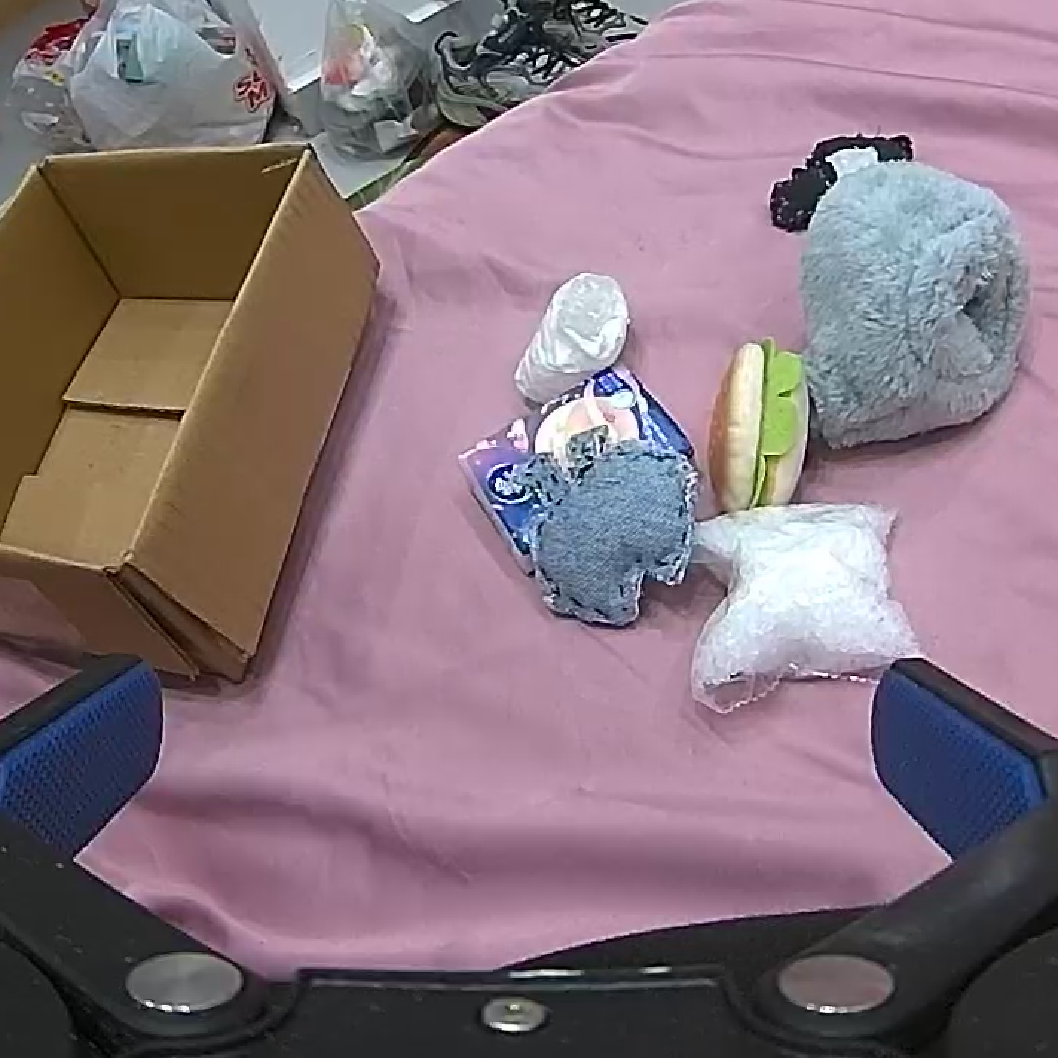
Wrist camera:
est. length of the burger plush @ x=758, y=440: 5.6 cm.
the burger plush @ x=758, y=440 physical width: 3.1 cm.
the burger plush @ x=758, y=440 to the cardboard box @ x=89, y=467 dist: 30.6 cm.
